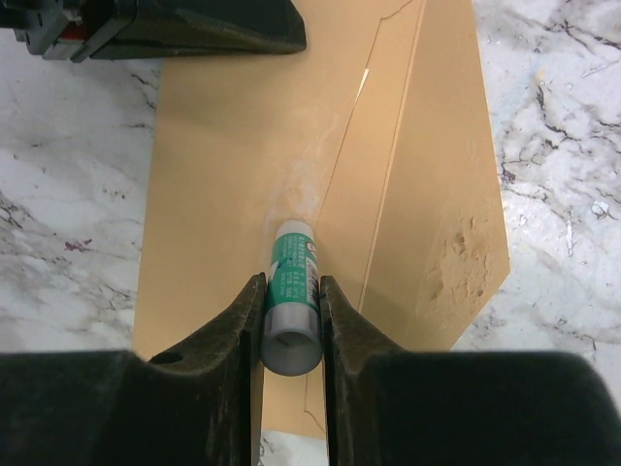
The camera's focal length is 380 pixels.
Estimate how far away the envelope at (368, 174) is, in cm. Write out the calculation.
Actual size ≈ 16.2 cm
Endpoints: (150, 181), (495, 171)
Size in pixels = √((495 - 150)² + (181 - 171)²) = 345 px
Depth = focal length × actual size / size in pixels = 380 × 16.2 / 345 = 17.8 cm
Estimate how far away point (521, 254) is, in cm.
18.0
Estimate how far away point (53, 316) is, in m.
0.20
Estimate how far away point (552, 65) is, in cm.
16.5
